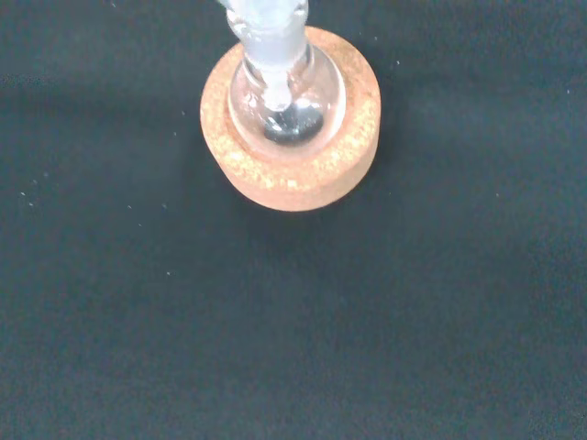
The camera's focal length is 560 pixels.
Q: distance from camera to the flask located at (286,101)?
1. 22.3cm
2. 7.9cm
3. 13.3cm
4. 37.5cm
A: 1. 22.3cm
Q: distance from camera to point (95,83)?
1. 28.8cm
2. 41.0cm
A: 1. 28.8cm
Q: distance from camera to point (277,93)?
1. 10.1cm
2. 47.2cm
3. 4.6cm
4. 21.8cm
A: 4. 21.8cm
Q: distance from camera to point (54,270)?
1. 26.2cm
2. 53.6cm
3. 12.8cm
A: 1. 26.2cm
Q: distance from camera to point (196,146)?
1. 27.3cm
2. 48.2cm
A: 1. 27.3cm
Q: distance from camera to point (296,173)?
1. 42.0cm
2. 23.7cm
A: 2. 23.7cm
